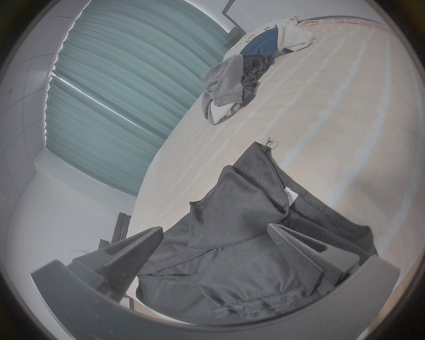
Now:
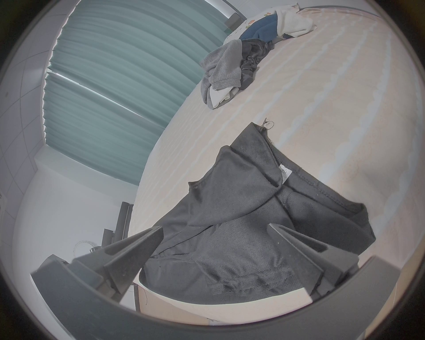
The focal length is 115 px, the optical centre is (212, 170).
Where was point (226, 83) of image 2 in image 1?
[228, 100]
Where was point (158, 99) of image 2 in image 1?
[158, 111]
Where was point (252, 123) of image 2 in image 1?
[255, 143]
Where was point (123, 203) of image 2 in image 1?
[120, 214]
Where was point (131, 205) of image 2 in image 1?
[128, 216]
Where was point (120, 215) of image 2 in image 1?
[117, 226]
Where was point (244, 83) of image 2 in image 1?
[245, 99]
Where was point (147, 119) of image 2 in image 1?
[147, 130]
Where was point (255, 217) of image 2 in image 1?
[260, 243]
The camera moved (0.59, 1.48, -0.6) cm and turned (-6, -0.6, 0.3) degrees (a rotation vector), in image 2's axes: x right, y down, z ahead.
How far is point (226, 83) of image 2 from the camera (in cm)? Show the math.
Match in image 1: (228, 100)
Lens distortion: too large to triangulate
Depth by eye ≈ 26.1 cm
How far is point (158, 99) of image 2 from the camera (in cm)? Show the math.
Match in image 1: (158, 111)
Lens distortion: too large to triangulate
Depth by eye ≈ 128.8 cm
